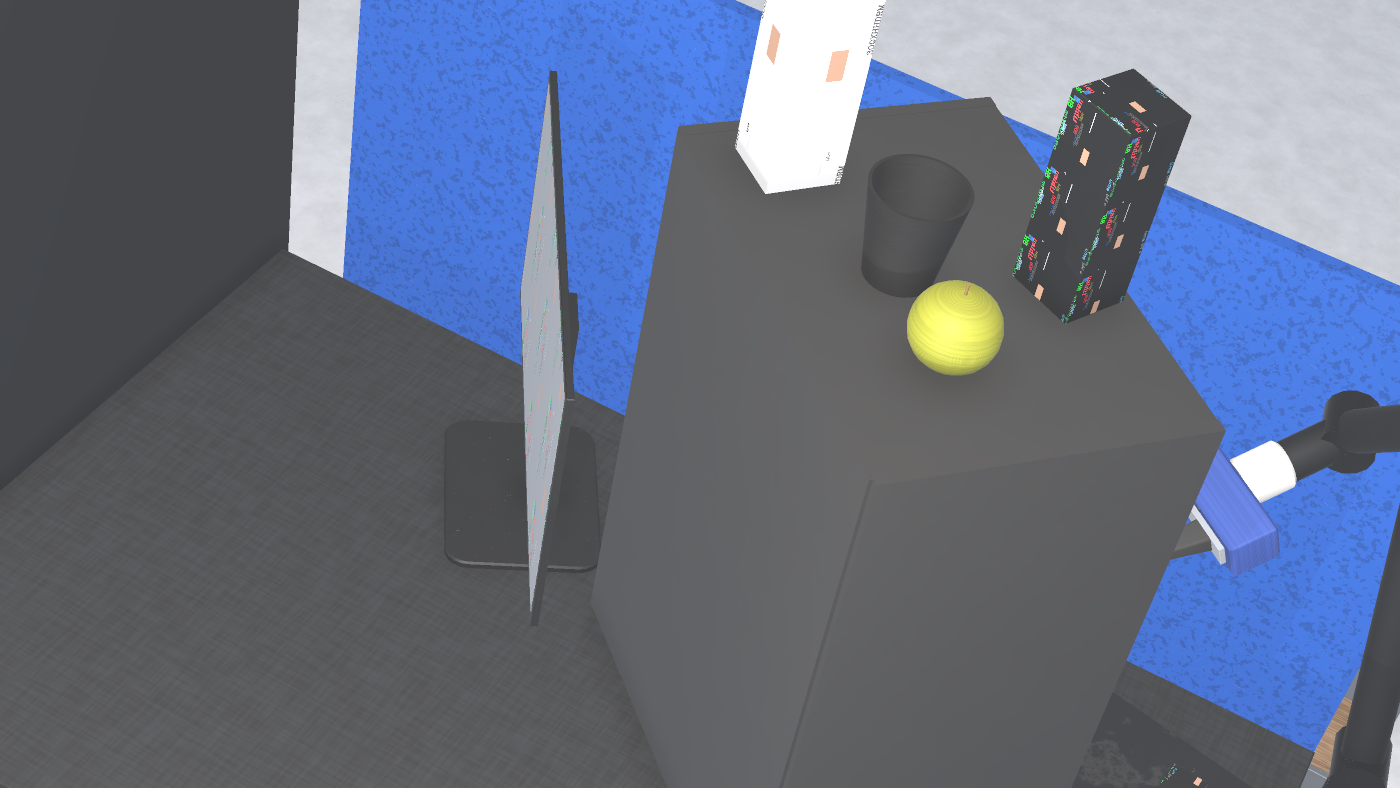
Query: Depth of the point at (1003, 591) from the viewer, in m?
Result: 1.9
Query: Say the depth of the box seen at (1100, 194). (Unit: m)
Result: 1.8
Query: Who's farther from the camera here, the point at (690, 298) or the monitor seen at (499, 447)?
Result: monitor seen at (499, 447)
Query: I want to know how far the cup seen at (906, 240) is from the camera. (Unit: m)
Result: 1.8
